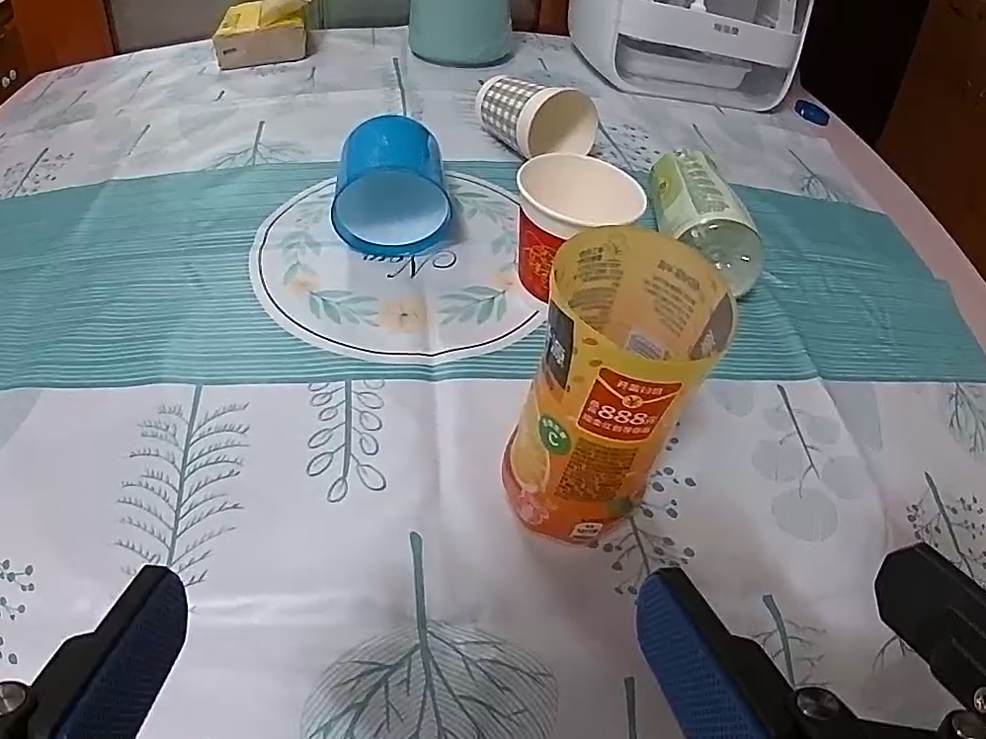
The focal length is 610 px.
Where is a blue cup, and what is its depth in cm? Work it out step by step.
Pixel: (388, 205)
Edge pixels: (336, 186), (445, 186)
Size in pixels = 445 - 336 = 109 px
True size ≈ 6.2 cm
Distance from the camera = focal length * true size / size in pixels = 610 * 6.2 / 109 = 34.7 cm
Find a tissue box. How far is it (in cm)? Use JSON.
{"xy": [262, 32], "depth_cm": 55.0}
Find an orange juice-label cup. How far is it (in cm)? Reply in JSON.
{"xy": [641, 313], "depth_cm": 21.2}
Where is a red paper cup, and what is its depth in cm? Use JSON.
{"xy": [569, 193], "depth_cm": 30.3}
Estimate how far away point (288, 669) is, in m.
0.220
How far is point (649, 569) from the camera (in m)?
0.245
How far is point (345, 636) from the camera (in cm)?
22.9
